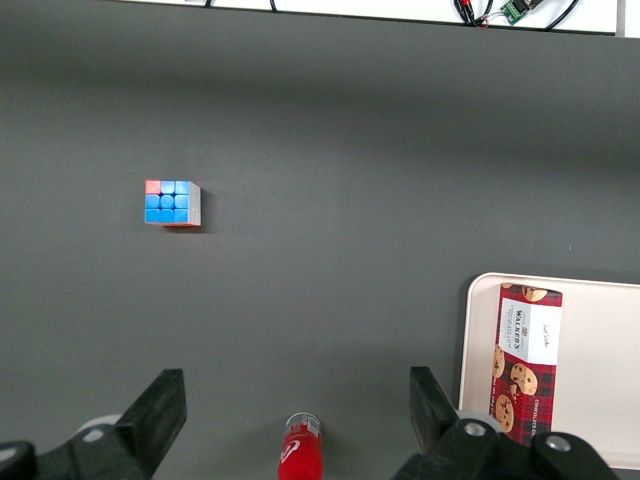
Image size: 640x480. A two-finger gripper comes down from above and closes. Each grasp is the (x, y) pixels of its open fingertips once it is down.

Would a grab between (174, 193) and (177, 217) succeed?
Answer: No

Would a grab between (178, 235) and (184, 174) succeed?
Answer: Yes

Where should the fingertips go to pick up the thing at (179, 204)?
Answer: [[174, 174], [175, 236]]

